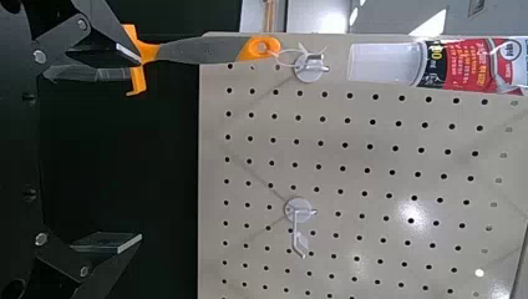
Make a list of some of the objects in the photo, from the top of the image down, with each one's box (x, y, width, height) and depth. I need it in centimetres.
1. beige pegboard: [199, 35, 329, 264], 33.1 cm
2. white pegboard hook: [285, 198, 33, 61], 33.7 cm

